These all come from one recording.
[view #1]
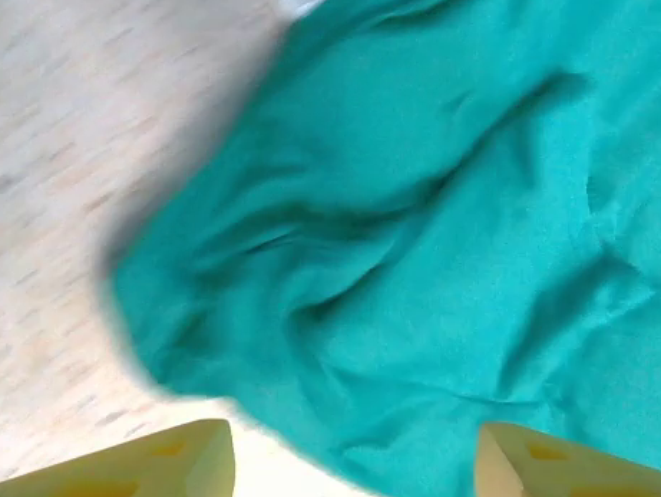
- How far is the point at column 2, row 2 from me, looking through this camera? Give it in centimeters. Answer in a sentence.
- The point at column 2, row 2 appears at a camera distance of 15.9 centimetres.
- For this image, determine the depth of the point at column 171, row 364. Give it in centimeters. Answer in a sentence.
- Judging by eye, the point at column 171, row 364 is 18.4 centimetres from the camera.
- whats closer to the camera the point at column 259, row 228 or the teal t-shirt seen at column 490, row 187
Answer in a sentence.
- Of the teal t-shirt seen at column 490, row 187 and the point at column 259, row 228, the one nearer the lens is the point at column 259, row 228.
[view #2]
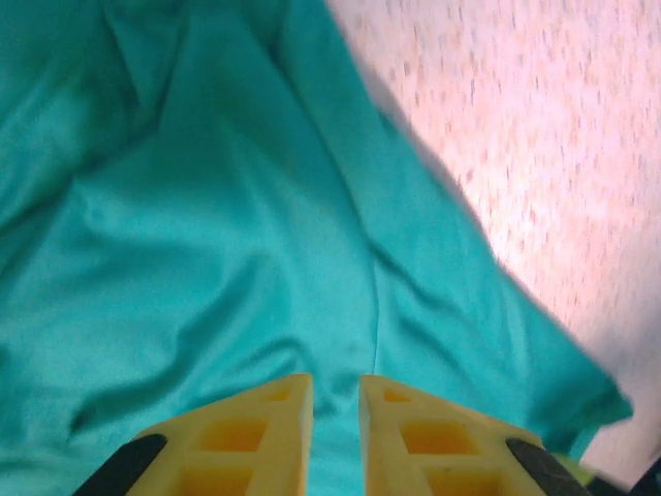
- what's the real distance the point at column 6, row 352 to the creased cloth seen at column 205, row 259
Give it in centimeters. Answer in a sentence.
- A straight line from the point at column 6, row 352 to the creased cloth seen at column 205, row 259 would be 6.9 centimetres long.
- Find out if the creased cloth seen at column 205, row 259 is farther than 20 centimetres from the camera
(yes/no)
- No
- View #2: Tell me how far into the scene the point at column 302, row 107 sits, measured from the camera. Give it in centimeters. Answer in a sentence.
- Measured from the camera, the point at column 302, row 107 is 14.2 centimetres away.
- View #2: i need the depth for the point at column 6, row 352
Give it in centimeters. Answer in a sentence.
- Measured from the camera, the point at column 6, row 352 is 12.9 centimetres away.
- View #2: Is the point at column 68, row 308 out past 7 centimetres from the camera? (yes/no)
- Yes
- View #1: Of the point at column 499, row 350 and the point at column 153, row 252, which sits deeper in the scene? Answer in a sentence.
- Of the two, the point at column 499, row 350 and the point at column 153, row 252, the farther is the point at column 499, row 350.
